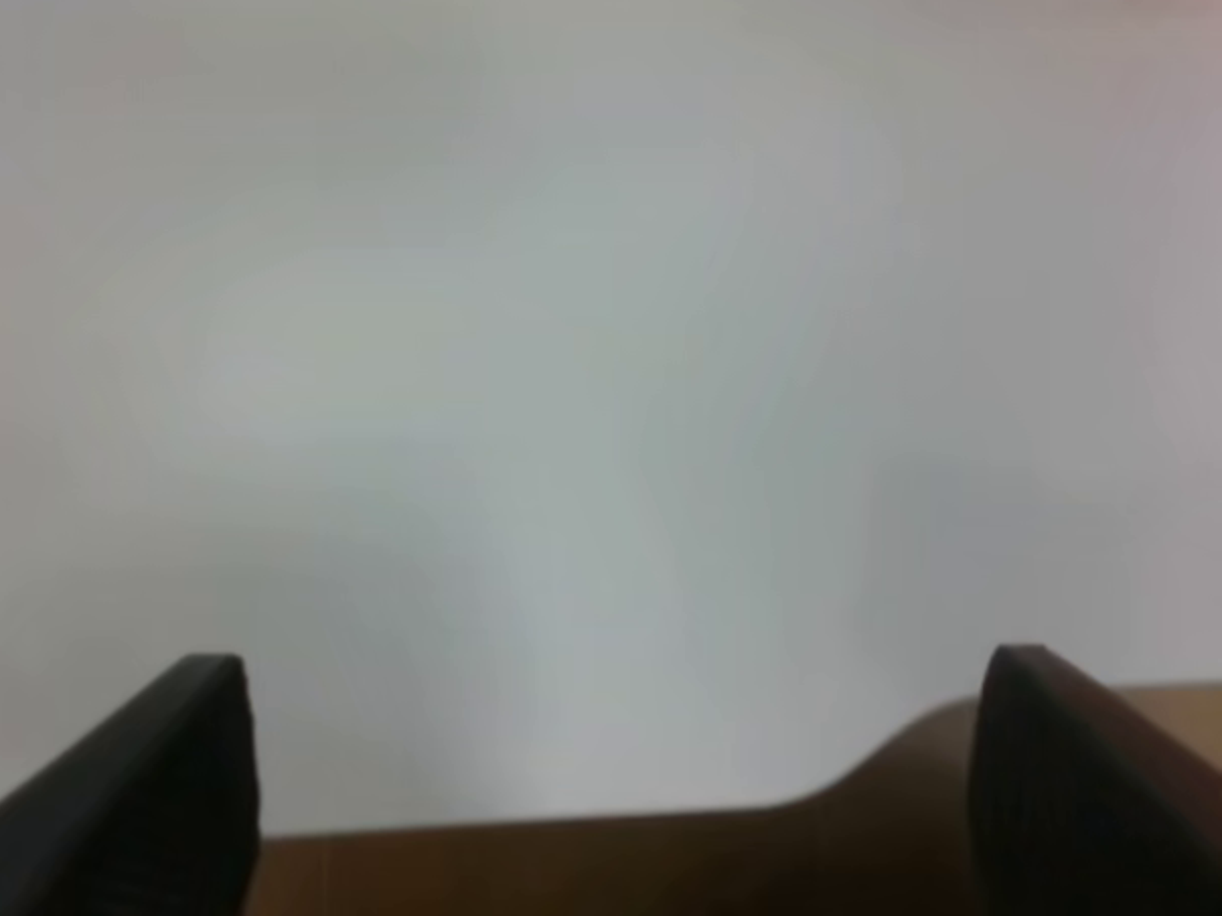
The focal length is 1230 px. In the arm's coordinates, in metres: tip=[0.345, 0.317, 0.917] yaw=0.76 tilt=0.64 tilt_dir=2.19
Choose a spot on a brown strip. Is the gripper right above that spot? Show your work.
Brown strip: at (594, 868)
Spot straight below the gripper: (521, 729)
Error right in the image ≈ 0.019 m
Error up in the image ≈ -0.034 m
Image right, in the arm's axes = (cos(yaw), sin(yaw)) = (cos(0.76), sin(0.76)) = (0.725, 0.689)
Image up, in the arm's axes = (-sin(yaw), cos(yaw)) = (-0.689, 0.725)
Move = error right * image right + error up * image up = 0.019 * (0.725, 0.689) + (-0.034) * (-0.689, 0.725) = (0.037, -0.012) m
Target = tip + move = (0.345, 0.317) + (0.037, -0.012) = (0.382, 0.305) m
Length of the move = sqrt(0.037^2 + (-0.012)^2) = 0.039 m
Lined up (within 0.02 m)? 0.039 >= 0.02, so no
